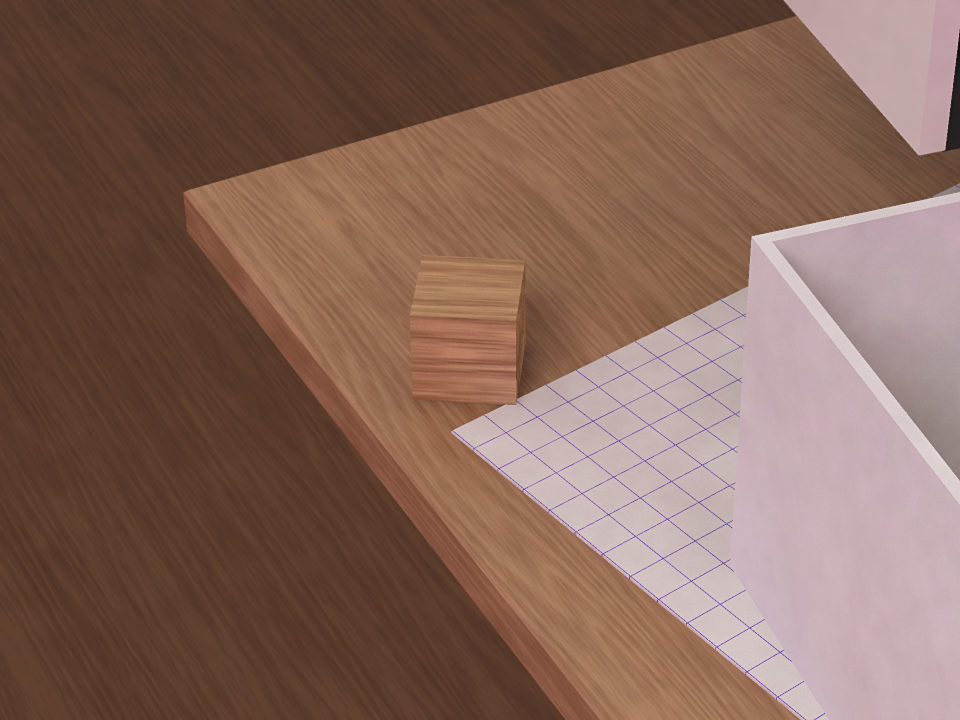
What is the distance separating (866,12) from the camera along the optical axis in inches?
40.11

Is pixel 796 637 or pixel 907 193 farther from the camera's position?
pixel 907 193

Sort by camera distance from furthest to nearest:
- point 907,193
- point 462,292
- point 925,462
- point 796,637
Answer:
point 907,193 → point 462,292 → point 796,637 → point 925,462

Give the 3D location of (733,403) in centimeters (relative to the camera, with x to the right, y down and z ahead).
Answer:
(11.8, 2.0, 113.4)

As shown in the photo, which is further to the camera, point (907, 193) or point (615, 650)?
point (907, 193)

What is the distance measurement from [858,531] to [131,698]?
112.2 centimetres

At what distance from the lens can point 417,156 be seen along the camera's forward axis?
1310 millimetres

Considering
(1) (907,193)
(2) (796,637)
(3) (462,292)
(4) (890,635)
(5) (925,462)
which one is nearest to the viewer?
(5) (925,462)

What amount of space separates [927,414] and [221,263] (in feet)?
1.337

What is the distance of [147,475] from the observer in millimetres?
2143

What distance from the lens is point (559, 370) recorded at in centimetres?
115.8

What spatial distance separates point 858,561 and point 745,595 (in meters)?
0.127

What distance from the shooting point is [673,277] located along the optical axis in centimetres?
121.7

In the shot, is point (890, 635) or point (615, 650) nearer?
point (890, 635)

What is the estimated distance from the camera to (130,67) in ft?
8.877

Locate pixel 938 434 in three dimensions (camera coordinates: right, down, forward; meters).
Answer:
(0.194, 0.031, 1.033)

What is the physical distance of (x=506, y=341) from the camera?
1.113 m

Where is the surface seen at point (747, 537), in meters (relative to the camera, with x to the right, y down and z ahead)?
(0.111, 0.074, 1.017)

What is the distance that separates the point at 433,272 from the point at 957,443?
0.256m

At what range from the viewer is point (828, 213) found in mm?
1261

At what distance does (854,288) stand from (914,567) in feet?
0.484

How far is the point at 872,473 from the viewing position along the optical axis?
0.879m

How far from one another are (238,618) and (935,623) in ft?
3.946
